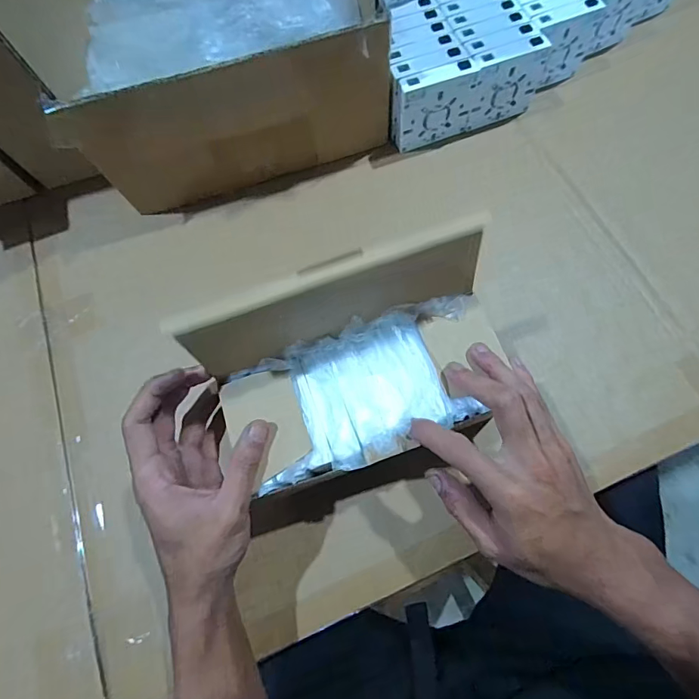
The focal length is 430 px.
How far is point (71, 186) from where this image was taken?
0.525 metres

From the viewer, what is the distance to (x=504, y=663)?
398 millimetres

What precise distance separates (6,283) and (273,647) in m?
0.452

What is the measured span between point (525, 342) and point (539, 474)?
18.6 centimetres

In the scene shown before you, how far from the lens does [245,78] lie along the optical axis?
1.254 feet

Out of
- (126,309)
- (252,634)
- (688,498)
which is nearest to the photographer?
(252,634)

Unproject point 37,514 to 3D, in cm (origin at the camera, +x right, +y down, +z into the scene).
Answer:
(-27.5, 14.5, 40.1)

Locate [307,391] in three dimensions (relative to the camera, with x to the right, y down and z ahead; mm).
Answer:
(-31, 30, 324)

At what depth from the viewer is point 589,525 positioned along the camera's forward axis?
268 mm

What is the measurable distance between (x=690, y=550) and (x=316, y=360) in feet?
3.721

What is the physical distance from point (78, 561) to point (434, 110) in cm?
55.5

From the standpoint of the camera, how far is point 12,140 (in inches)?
17.66

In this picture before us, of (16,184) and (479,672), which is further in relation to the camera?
(16,184)

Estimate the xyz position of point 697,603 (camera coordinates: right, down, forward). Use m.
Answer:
(0.225, 0.162, 0.273)

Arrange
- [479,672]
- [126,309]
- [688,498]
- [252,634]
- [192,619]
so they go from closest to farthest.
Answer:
[192,619] → [252,634] → [479,672] → [126,309] → [688,498]

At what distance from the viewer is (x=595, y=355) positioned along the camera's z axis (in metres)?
0.415

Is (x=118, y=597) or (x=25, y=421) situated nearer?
(x=118, y=597)

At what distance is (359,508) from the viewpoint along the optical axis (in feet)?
1.258

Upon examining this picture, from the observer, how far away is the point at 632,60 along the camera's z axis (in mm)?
516

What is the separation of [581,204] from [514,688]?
47.7 centimetres

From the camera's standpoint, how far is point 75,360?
1.481ft

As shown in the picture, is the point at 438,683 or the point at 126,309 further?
the point at 126,309

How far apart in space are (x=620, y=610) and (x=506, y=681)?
179mm
